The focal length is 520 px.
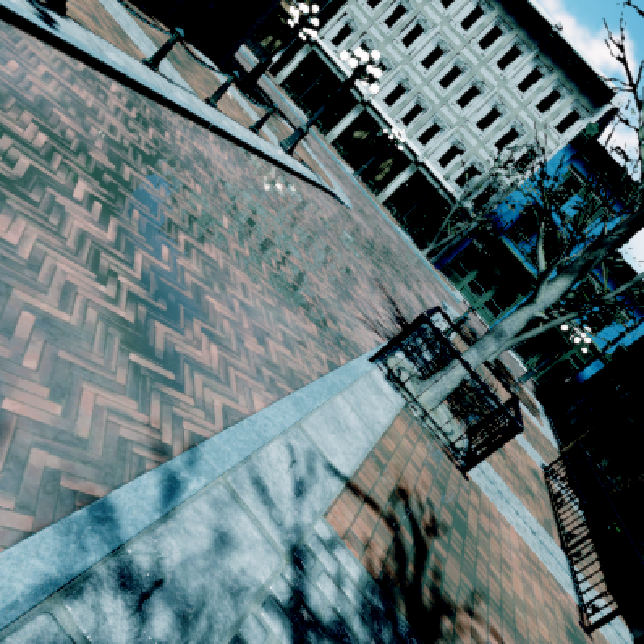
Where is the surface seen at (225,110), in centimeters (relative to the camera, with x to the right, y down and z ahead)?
(-216, -488, 1233)

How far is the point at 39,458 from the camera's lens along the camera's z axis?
2.62m

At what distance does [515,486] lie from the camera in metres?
8.66

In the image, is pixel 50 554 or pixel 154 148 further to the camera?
pixel 154 148

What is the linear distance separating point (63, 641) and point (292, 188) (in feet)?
38.0

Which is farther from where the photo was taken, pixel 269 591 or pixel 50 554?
pixel 269 591

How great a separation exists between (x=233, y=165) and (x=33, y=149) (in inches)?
210

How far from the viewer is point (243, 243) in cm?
710

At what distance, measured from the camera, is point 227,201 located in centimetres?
787

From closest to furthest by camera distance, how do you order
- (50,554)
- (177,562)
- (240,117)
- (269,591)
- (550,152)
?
(50,554) → (177,562) → (269,591) → (240,117) → (550,152)

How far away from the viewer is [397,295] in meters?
13.7

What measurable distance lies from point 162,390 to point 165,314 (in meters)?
0.91

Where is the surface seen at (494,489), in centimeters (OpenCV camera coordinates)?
(259, 250, 747)

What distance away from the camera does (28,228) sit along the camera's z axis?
3832mm

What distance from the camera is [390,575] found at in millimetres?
3877

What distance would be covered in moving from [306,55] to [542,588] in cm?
3314

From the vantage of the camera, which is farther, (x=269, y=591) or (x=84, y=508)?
(x=269, y=591)

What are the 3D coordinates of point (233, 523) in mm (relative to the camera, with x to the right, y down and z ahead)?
(-490, 1155, 3033)

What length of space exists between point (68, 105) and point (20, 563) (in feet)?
17.2

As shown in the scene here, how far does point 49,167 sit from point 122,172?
113cm

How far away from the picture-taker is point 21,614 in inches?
76.6

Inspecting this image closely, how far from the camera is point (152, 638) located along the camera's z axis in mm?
2222

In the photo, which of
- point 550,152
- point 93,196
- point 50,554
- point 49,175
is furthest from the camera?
point 550,152
